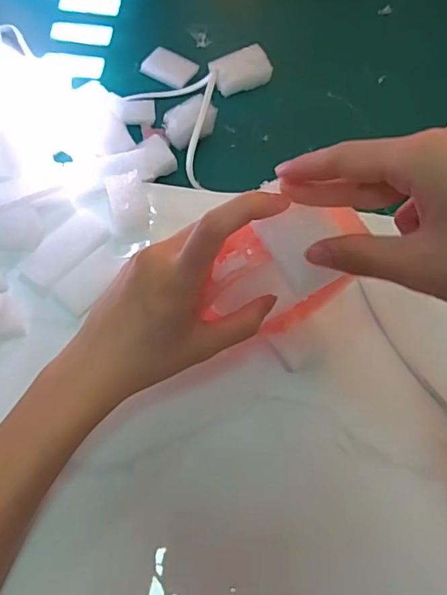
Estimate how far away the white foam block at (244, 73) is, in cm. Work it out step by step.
Opposite edges: (216, 88), (271, 64)
Actual span ≈ 5.3 cm
Span in pixels = √((271 - 216)² + (88 - 64)²) = 60 px
Focal length ≈ 530 px
Depth = focal length × actual span / span in pixels = 530 × 5.3 / 60 = 46.8 cm
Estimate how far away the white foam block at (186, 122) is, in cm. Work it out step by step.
Opposite edges: (165, 136), (216, 107)
Actual span ≈ 4.8 cm
Span in pixels = √((216 - 165)² + (136 - 107)²) = 59 px
Depth = focal length × actual span / span in pixels = 530 × 4.8 / 59 = 43.1 cm
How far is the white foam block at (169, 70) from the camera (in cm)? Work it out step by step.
Opposite edges: (146, 57), (191, 79)
Actual span ≈ 4.6 cm
Span in pixels = √((191 - 146)² + (79 - 57)²) = 50 px
Depth = focal length × actual span / span in pixels = 530 × 4.6 / 50 = 48.8 cm
